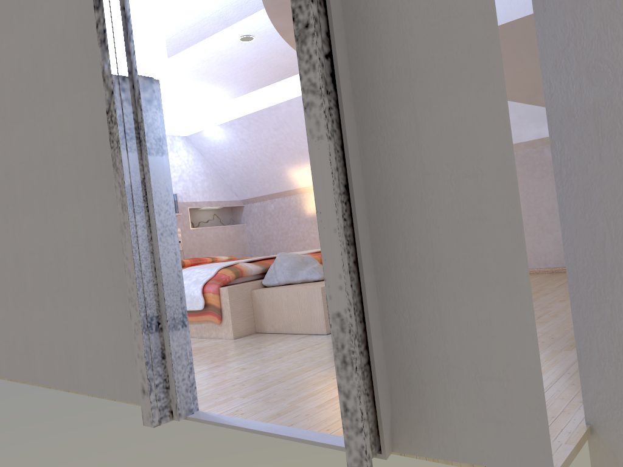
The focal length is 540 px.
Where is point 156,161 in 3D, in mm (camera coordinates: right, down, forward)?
(-592, -276, 2063)

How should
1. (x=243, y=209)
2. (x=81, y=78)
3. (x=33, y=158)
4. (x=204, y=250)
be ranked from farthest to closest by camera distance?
(x=243, y=209) → (x=204, y=250) → (x=33, y=158) → (x=81, y=78)

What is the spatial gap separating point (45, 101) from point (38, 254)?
804mm

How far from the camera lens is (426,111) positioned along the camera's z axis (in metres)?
1.38

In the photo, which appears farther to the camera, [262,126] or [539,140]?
[262,126]

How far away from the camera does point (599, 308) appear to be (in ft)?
4.85

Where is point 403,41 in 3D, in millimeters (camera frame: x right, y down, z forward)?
(242, -503, 1414)

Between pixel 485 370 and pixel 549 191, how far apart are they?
4401 millimetres

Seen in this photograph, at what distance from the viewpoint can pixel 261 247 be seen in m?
7.83

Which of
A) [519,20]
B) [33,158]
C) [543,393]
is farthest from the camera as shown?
[519,20]

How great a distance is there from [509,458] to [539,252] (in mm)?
4420

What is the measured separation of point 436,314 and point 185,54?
4103 mm

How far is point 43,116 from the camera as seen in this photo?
2742mm

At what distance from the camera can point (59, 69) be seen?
2.60m

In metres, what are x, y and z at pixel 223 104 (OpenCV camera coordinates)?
(-1.07, -1.57, 6.56)

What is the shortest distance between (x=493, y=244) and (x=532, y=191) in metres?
4.43

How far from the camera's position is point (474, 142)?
131 cm

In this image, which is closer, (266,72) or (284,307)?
(284,307)

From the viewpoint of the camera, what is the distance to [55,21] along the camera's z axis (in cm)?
259

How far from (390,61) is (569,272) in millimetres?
773

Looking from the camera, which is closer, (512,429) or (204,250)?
(512,429)

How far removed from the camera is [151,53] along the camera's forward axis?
2.11 m

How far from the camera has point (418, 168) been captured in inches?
55.6
